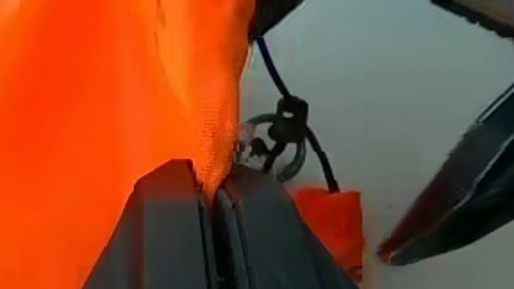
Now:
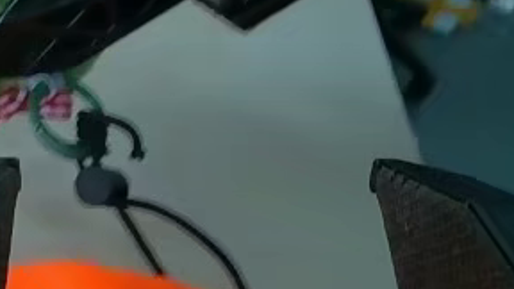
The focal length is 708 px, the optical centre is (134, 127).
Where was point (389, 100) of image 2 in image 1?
out of view
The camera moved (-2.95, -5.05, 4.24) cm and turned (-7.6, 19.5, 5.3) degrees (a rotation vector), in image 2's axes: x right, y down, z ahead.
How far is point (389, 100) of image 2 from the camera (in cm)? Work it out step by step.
In image 1: out of view, so can't triangulate
Depth ≈ 27.5 cm
